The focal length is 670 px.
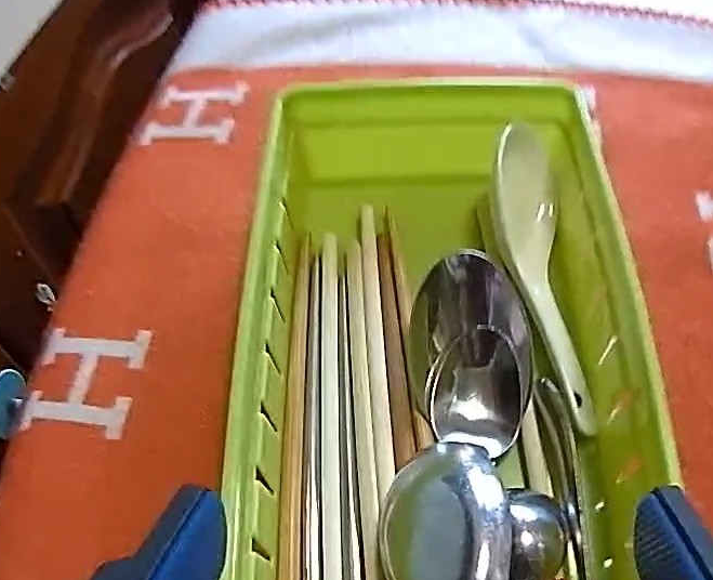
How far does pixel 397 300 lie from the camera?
23.5 centimetres

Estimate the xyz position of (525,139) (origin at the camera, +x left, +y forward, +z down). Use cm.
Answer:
(-6.4, 24.6, -5.9)

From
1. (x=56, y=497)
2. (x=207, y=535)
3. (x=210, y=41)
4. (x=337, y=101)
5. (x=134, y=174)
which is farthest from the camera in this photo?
(x=210, y=41)

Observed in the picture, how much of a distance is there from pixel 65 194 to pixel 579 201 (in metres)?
0.291

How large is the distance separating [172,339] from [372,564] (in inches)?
4.41

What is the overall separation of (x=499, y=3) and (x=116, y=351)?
0.286 m

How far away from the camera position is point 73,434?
220 millimetres

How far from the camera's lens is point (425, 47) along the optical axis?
1.106 feet

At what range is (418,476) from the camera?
183 millimetres

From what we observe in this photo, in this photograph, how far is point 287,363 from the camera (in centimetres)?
22.4

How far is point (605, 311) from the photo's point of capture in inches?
8.00

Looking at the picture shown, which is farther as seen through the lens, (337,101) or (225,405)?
(337,101)

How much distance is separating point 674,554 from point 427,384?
0.396 ft

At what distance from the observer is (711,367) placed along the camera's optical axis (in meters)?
0.216

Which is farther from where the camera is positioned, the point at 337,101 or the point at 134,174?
the point at 134,174

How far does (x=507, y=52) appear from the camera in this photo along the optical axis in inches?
13.01

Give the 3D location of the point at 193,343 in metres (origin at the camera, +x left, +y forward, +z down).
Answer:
(0.060, 0.239, 0.019)

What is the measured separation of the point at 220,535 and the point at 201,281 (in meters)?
0.154

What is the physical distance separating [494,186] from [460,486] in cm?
11.0

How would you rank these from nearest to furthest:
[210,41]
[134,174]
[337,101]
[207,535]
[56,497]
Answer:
[207,535]
[56,497]
[337,101]
[134,174]
[210,41]

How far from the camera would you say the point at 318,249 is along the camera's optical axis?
10.13 inches

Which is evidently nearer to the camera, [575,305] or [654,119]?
[575,305]

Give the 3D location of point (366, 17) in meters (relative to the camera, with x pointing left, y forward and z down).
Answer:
(-0.003, 0.358, -0.155)
